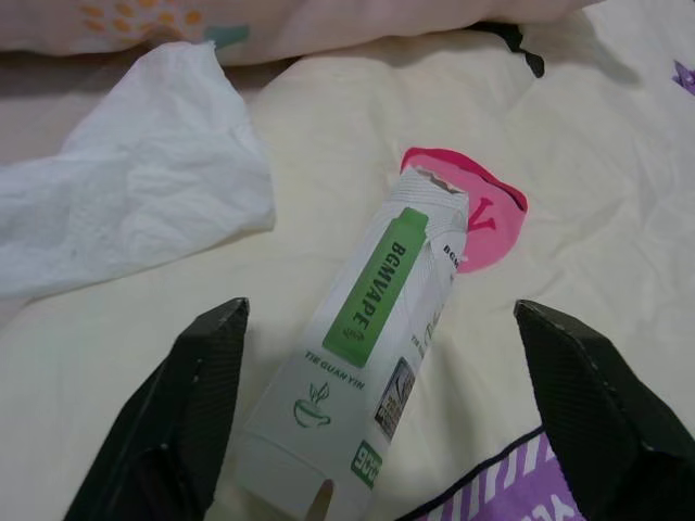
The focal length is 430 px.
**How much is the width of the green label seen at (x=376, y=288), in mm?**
15 mm

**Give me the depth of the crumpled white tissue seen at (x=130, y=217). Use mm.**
149 mm

